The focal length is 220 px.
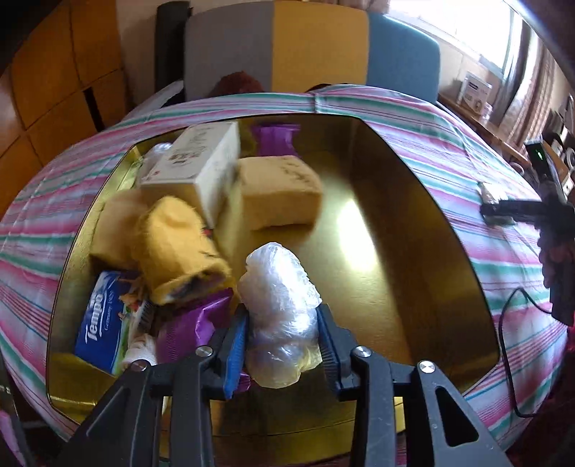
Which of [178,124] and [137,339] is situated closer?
[137,339]

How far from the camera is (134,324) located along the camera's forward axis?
4.18 inches

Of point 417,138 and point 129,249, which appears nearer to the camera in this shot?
point 129,249

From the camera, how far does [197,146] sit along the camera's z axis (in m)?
0.157

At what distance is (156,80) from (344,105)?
94.1cm

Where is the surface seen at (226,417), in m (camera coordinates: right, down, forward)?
(-0.034, 0.102, 0.103)

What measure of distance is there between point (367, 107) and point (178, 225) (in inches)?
16.41

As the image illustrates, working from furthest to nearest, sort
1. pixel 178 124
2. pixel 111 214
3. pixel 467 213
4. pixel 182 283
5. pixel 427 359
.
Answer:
1. pixel 178 124
2. pixel 467 213
3. pixel 111 214
4. pixel 427 359
5. pixel 182 283

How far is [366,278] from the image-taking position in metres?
0.161

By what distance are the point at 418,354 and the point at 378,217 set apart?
0.414ft

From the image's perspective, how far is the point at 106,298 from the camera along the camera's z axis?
113mm

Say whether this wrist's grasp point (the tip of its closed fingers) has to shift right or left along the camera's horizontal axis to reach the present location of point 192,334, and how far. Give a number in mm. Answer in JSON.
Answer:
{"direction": "left", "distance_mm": 46}

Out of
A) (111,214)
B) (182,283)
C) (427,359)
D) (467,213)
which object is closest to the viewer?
(182,283)

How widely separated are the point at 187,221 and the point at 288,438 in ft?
0.473

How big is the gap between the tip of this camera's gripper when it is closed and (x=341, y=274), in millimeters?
58

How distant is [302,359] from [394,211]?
0.157 metres

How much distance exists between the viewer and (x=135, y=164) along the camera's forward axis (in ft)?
0.641

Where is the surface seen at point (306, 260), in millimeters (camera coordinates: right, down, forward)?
(18, 8, 169)

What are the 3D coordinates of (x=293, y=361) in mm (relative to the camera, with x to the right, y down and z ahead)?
(5, 52, 95)

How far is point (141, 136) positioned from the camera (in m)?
0.308

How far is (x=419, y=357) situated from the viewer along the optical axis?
0.123 metres

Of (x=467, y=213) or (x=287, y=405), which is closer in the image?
(x=287, y=405)

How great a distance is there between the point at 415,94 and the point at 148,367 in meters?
1.120

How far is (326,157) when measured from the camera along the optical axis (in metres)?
0.247

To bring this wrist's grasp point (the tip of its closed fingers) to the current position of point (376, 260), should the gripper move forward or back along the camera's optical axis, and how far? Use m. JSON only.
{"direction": "forward", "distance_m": 0.038}

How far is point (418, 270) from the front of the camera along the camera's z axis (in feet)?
0.519

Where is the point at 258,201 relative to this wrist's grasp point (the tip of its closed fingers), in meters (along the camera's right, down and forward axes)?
(-0.016, -0.068, 0.017)
